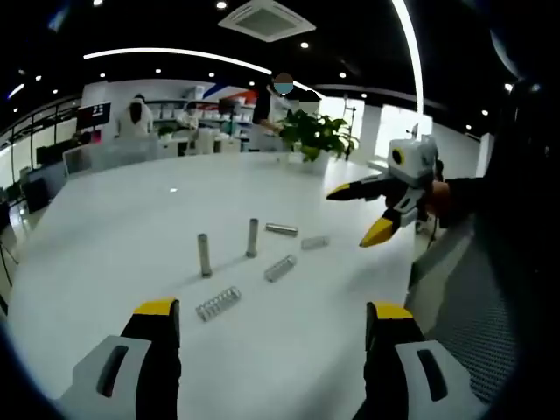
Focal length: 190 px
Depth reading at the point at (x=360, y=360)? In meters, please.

0.126

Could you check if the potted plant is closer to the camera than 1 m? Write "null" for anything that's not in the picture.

Yes.

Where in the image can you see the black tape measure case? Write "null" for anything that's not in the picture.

null

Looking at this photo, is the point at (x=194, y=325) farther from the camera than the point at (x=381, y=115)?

No.

